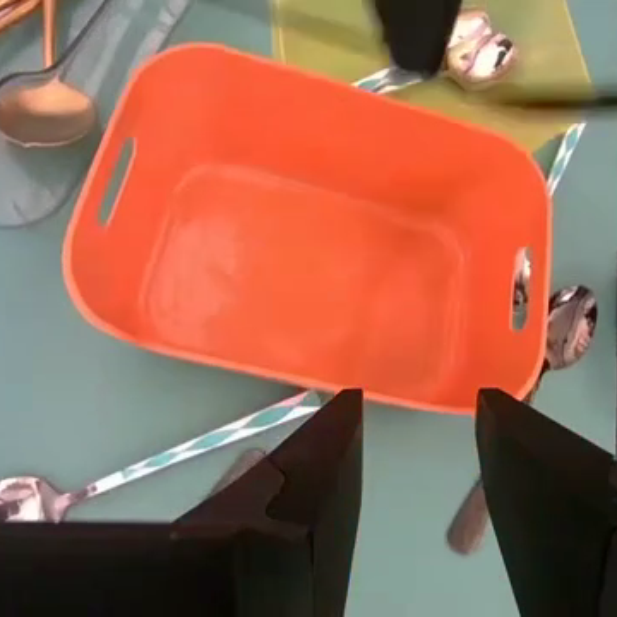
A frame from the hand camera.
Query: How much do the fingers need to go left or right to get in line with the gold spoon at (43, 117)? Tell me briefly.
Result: I'd say 183 millimetres to the left.
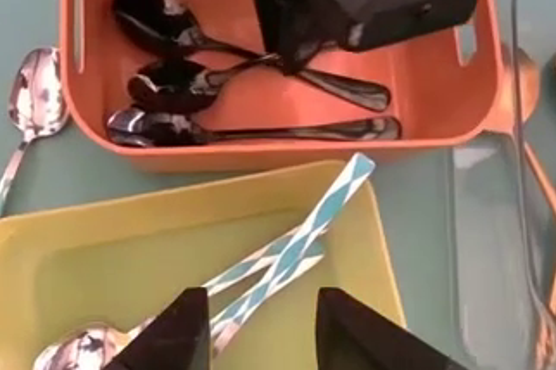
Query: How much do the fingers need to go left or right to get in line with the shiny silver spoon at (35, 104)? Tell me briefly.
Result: I'd say 108 millimetres to the left.
